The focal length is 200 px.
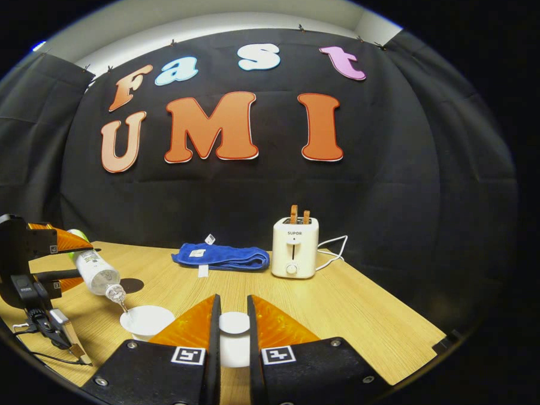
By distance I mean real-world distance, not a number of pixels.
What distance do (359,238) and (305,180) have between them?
322 millimetres

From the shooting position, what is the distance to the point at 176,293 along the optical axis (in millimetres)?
358

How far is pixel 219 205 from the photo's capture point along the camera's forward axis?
688 millimetres

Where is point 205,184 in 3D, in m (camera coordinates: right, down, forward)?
(-0.235, -0.076, 0.679)

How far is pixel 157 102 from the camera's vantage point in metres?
0.643

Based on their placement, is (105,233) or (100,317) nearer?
(100,317)

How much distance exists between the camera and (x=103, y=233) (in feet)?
2.203

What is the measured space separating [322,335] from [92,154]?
4.000 ft

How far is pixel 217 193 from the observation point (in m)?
0.682

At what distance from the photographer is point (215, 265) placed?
550 mm

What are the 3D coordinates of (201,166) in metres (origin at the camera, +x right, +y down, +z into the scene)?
(-0.252, -0.157, 0.671)

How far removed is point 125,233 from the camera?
0.681m

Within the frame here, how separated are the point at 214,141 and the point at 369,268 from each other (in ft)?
2.694

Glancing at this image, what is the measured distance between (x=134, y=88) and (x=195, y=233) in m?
0.922

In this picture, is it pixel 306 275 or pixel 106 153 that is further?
pixel 106 153

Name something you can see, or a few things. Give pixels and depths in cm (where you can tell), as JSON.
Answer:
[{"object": "cream toaster", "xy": [294, 248], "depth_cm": 47.1}, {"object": "white teacup lid", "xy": [234, 324]}, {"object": "folded blue towel", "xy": [220, 257], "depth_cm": 57.6}, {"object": "wooden table", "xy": [356, 315], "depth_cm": 27.9}]

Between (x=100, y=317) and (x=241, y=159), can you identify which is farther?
(x=241, y=159)

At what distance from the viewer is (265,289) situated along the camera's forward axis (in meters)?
0.422
